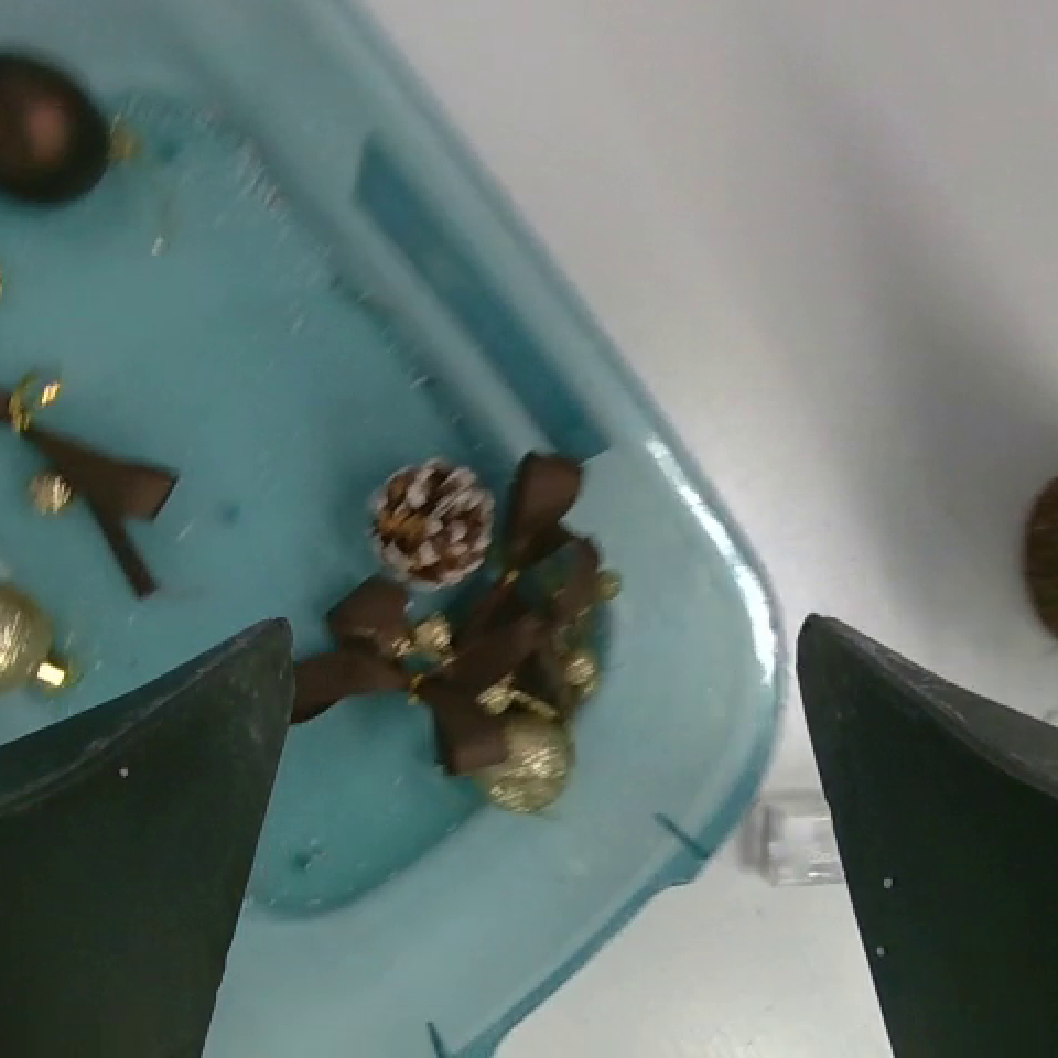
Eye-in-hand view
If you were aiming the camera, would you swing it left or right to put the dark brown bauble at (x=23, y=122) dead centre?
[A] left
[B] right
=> A
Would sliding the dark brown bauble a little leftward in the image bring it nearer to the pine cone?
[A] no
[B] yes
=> A
